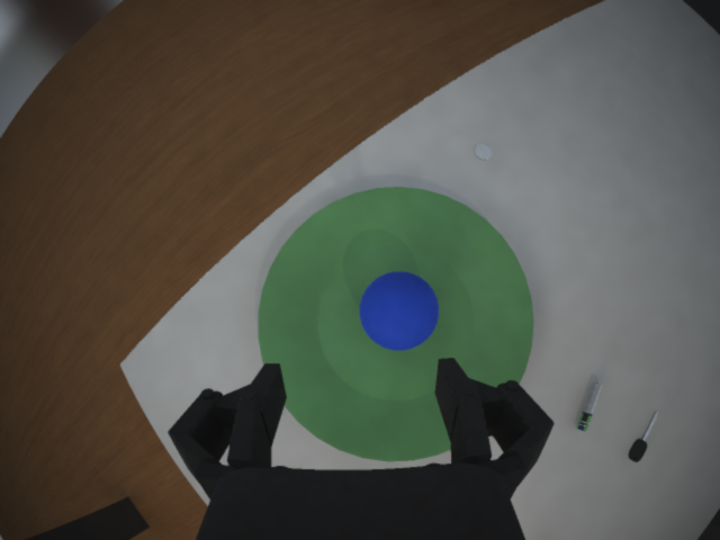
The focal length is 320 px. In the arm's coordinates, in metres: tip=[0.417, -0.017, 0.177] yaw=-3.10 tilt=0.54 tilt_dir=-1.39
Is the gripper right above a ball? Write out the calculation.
Ball: pixel (398, 311)
Spot straight below the gripper: (377, 360)
Error right in the picture ≈ 0.017 m
Error up in the picture ≈ 0.033 m
Picture right, in the arm's axes = (cos(yaw), sin(yaw)) = (cos(-3.10), sin(-3.10)) = (-0.999, -0.042)
Picture up, in the arm's axes = (-sin(yaw), cos(yaw)) = (0.042, -0.999)
Move = error right × picture right + error up × picture up = 0.017 × (-0.999, -0.042) + 0.033 × (0.042, -0.999) = (-0.016, -0.034) m
New position = tip + move = (0.417, -0.017) + (-0.016, -0.034) = (0.401, -0.051) m
Distance to move = √((-0.016)² + (-0.034)²) = 0.038 m
Lined up (within 0.02 m)? 0.038 ≥ 0.02, so no
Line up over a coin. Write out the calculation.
Coin: pixel (483, 152)
Spot straight below the gripper: (377, 360)
Error right in the picture ≈ 0.112 m
Error up in the picture ≈ 0.185 m
Picture right, in the arm's axes = (cos(yaw), sin(yaw)) = (cos(-3.10), sin(-3.10)) = (-0.999, -0.042)
Picture up, in the arm's axes = (-sin(yaw), cos(yaw)) = (0.042, -0.999)
Move = error right × picture right + error up × picture up = 0.112 × (-0.999, -0.042) + 0.185 × (0.042, -0.999) = (-0.104, -0.190) m
New position = tip + move = (0.417, -0.017) + (-0.104, -0.190) = (0.313, -0.207) m
Distance to move = √((-0.104)² + (-0.190)²) = 0.217 m
Lined up before the move (within 0.02 m)? 0.217 ≥ 0.02, so no
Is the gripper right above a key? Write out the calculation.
Key: pixel (641, 443)
Spot straight below the gripper: (377, 360)
Error right in the picture ≈ 0.268 m
Error up in the picture ≈ -0.121 m
Picture right, in the arm's axes = (cos(yaw), sin(yaw)) = (cos(-3.10), sin(-3.10)) = (-0.999, -0.042)
Picture up, in the arm's axes = (-sin(yaw), cos(yaw)) = (0.042, -0.999)
Move = error right × picture right + error up × picture up = 0.268 × (-0.999, -0.042) + (-0.121) × (0.042, -0.999) = (-0.273, 0.110) m
New position = tip + move = (0.417, -0.017) + (-0.273, 0.110) = (0.144, 0.093) m
Distance to move = √((-0.273)² + 0.110²) = 0.294 m
Lined up (within 0.02 m)? 0.294 ≥ 0.02, so no
